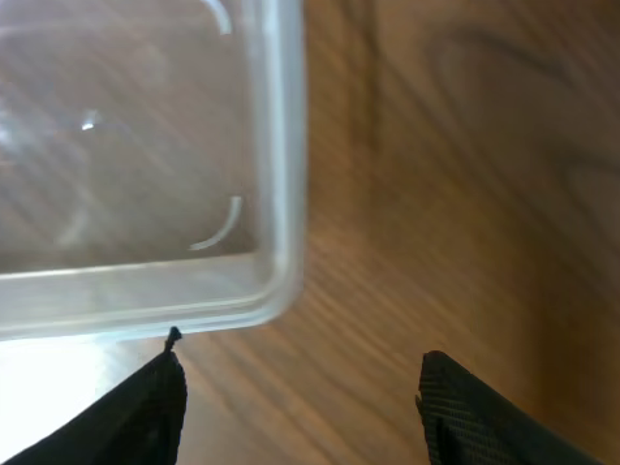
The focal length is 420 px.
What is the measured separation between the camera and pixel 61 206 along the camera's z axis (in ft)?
0.73

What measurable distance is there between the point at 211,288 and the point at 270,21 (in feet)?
0.51

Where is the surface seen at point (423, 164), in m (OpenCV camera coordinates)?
(0.068, -0.040, 0.254)

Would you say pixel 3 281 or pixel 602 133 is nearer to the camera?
pixel 3 281

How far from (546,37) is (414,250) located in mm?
156

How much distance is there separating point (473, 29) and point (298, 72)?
0.11 meters

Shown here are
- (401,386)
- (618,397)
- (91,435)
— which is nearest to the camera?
(91,435)

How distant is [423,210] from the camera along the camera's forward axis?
0.838 feet

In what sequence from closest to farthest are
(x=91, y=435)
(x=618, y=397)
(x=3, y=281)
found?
1. (x=91, y=435)
2. (x=3, y=281)
3. (x=618, y=397)

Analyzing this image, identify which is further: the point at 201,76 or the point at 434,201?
the point at 434,201

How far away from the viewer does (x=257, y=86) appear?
9.32 inches

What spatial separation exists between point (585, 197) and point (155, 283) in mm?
269

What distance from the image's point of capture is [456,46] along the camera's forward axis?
0.832 feet

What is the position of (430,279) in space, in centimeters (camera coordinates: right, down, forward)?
(7.3, 2.8, 25.8)

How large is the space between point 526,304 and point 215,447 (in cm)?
20.9

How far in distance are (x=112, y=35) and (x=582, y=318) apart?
0.33m

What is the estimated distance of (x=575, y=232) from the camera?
272 millimetres

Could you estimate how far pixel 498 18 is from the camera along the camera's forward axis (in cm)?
25.7

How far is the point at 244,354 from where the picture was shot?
24.3 centimetres

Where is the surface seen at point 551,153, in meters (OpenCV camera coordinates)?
(0.151, -0.050, 0.266)

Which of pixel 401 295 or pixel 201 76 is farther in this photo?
pixel 401 295

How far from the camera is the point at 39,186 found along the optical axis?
0.728 feet

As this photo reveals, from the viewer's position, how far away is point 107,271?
0.23 metres
